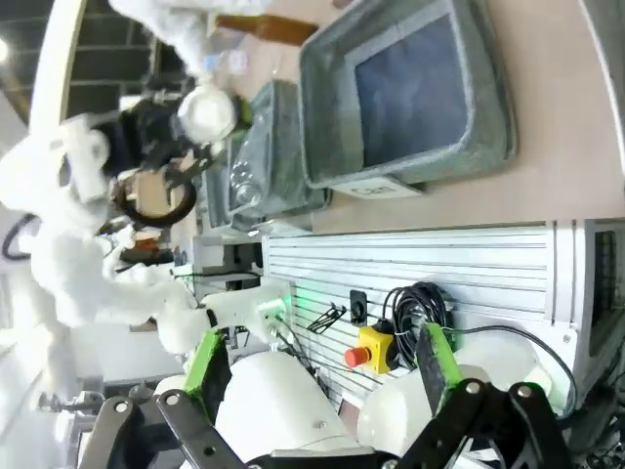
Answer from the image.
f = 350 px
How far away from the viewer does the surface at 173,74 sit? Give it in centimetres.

32.7 cm

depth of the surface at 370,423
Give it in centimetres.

35.6 cm

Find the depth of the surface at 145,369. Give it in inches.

192.3 in

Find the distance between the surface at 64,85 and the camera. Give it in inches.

154.7 in

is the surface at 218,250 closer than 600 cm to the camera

yes

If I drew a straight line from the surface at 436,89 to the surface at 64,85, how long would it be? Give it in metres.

5.613 m

